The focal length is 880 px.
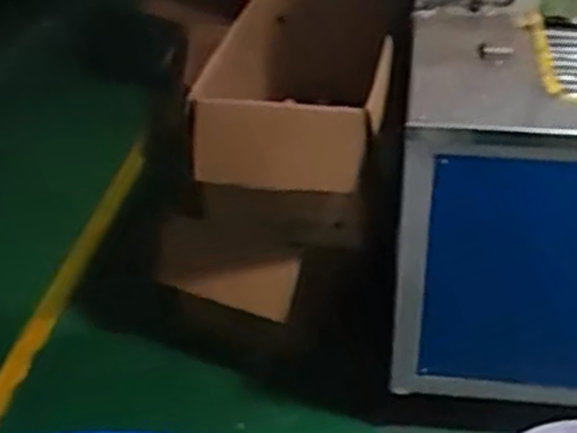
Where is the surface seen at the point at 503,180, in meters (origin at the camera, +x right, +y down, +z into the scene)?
(0.379, -0.063, 1.531)

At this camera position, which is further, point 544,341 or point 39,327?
point 39,327

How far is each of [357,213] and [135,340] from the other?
673 mm

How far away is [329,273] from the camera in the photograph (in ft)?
6.41

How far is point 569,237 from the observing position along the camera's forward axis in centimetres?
158.2

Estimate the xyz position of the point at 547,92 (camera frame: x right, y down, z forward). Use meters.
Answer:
(0.448, -0.215, 1.500)

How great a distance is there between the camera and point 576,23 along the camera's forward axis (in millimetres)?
1775

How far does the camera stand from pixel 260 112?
1.68m

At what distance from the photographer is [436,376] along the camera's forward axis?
5.729ft

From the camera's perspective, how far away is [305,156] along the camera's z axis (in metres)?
1.72

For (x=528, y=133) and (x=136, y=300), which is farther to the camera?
(x=136, y=300)

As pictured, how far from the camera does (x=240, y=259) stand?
77.38 inches

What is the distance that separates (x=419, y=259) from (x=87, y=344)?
0.90m

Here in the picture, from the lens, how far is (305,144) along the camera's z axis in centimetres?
170.7

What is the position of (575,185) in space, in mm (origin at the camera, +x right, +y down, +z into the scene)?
(505, -54, 1522)

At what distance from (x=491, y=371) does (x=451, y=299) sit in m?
0.19

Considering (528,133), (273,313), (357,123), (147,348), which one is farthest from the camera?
(147,348)

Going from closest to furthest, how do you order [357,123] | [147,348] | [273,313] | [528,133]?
[528,133] < [357,123] < [273,313] < [147,348]

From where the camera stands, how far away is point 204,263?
1994mm

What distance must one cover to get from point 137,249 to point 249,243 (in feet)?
0.93

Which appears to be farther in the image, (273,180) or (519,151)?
(273,180)

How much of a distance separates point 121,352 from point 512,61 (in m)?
1.14

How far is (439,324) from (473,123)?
1.384 feet
